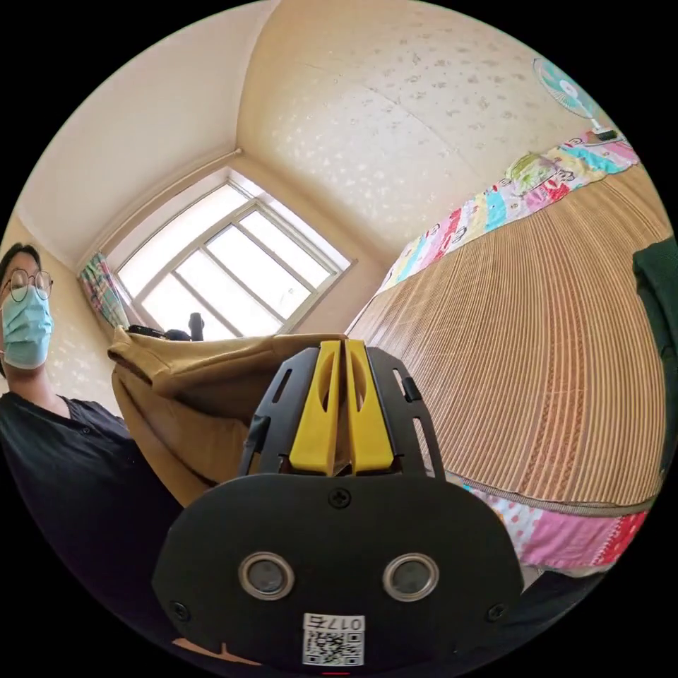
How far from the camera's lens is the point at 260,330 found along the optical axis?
247.9 cm

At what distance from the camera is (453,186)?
1385mm

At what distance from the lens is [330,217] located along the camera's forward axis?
2681 mm

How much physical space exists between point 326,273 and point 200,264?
1.93m

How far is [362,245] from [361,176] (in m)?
1.05

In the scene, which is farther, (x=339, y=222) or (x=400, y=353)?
(x=339, y=222)

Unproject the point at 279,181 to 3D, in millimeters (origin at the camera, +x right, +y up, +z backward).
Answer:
(-932, 2592, -2441)

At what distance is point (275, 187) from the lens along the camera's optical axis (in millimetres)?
2441

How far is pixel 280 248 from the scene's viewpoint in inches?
108.76

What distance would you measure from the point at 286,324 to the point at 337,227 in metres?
1.67

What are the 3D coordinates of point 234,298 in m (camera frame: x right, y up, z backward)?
(-1.428, 0.642, -2.467)

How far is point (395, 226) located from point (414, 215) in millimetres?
332

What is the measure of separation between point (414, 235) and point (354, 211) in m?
0.90

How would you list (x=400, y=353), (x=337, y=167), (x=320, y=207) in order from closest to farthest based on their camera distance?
(x=400, y=353)
(x=337, y=167)
(x=320, y=207)

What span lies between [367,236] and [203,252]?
2444mm

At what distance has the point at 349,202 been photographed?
90.67 inches

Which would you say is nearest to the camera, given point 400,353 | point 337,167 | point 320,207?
point 400,353

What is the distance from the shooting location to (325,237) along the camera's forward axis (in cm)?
265.8

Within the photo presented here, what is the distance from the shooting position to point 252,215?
2651 mm

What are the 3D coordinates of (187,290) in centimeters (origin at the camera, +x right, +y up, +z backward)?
(-207.3, 74.9, -220.7)

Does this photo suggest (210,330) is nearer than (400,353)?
No

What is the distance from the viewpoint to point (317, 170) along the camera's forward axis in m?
2.07

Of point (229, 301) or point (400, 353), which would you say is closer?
point (400, 353)
